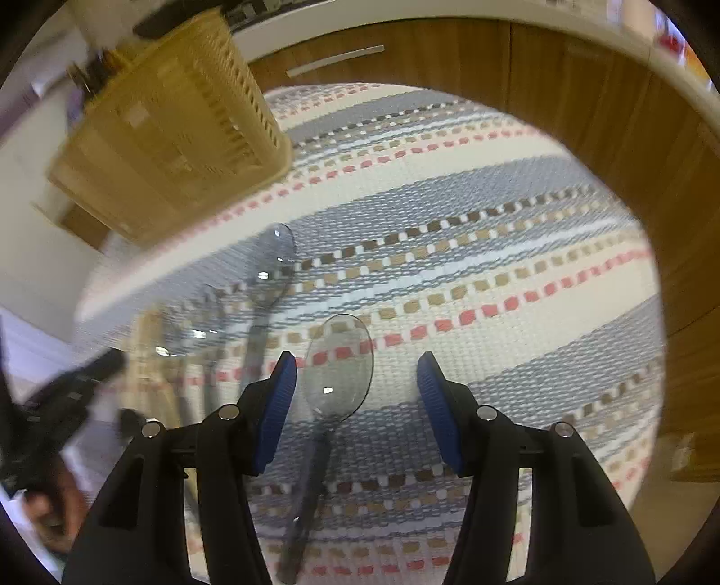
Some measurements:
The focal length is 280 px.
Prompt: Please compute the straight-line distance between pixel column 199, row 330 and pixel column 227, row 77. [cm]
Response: 16.5 centimetres

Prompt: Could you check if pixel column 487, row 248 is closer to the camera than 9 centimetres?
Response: no

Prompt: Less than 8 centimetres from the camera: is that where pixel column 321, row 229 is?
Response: no

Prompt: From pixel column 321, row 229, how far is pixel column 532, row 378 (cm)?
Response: 14.7 centimetres

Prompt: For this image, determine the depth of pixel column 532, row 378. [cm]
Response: 11.0 centimetres

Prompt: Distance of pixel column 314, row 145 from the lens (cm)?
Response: 20.5 centimetres

